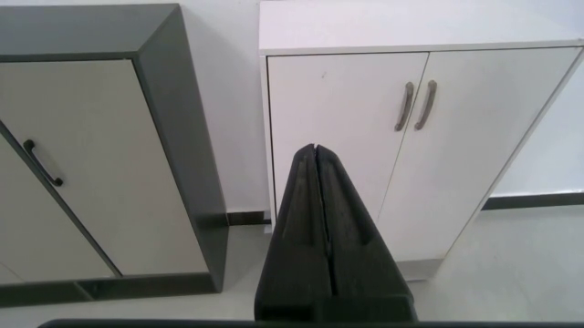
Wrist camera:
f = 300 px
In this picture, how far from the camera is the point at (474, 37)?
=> Approximately 51 cm.
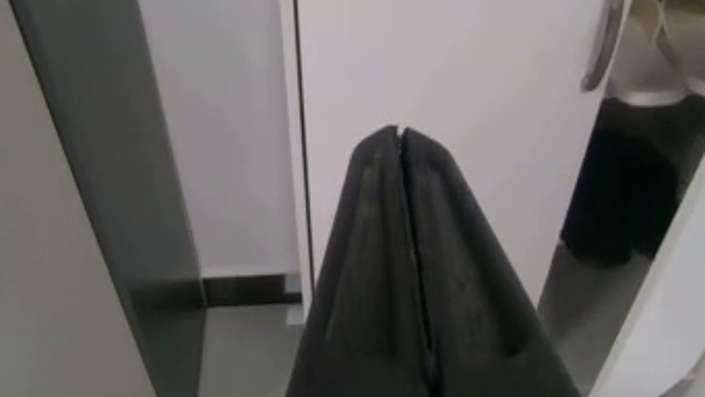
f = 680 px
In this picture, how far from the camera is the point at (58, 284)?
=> Approximately 71 cm.
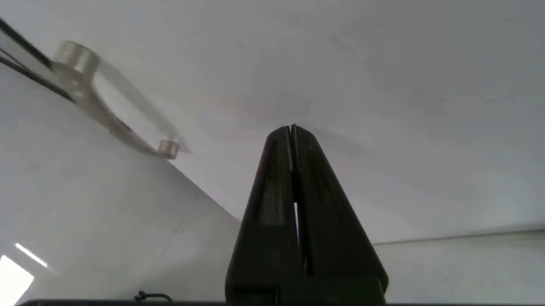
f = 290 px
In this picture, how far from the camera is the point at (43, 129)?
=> Approximately 100 cm.
